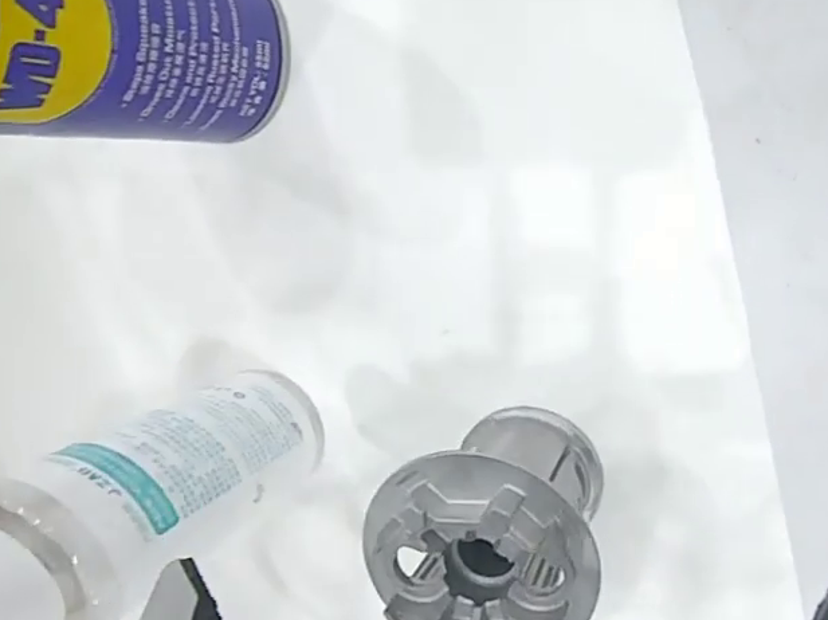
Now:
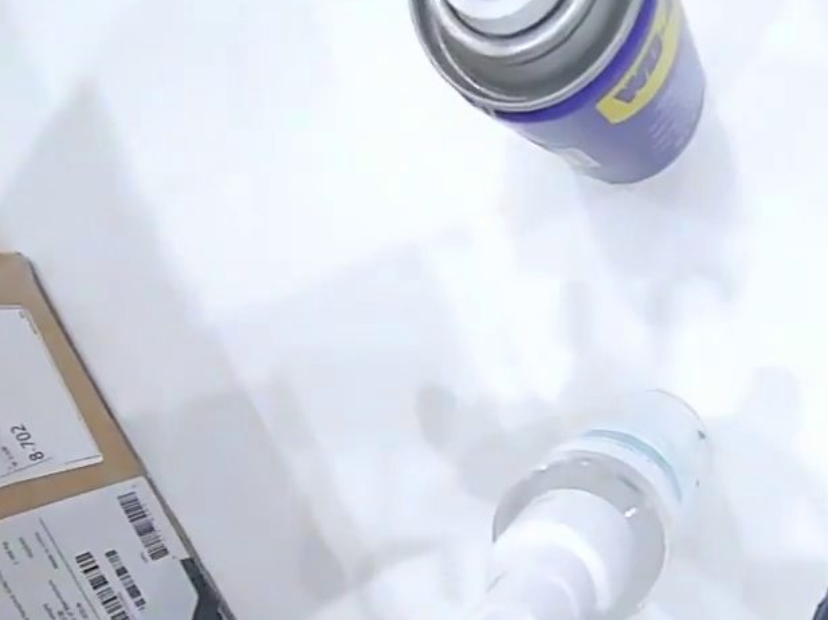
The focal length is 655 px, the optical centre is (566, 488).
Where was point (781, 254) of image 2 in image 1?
[379, 247]
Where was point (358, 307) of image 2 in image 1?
out of view
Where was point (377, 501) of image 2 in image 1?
[20, 442]
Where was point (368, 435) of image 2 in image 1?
[1, 374]
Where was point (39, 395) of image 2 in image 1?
out of view
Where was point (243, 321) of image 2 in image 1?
out of view
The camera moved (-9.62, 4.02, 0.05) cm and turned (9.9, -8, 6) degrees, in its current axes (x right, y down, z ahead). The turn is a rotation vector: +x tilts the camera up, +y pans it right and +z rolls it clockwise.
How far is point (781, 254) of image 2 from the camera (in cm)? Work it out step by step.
Match in image 1: (379, 247)
Lens distortion: small
Without the rotation = (379, 247) rotated by (-9.9, 8, -6) degrees = (464, 389)
Shift in x = 464 − 781 = -317 px
Pixels from centre = 464 − 566 = -102 px
Depth = (focal length × move right − pixels from centre × move ahead) / shift = (655 × (-9.62) − (-102) × 0.05) / (-317) = (-6301.1 − (-5.1)) / (-317) = -6296 / (-317) = 19.9 cm
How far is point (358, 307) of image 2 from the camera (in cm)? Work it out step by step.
Match in image 1: out of view, so can't triangulate
Estimated depth ≈ 24.0 cm
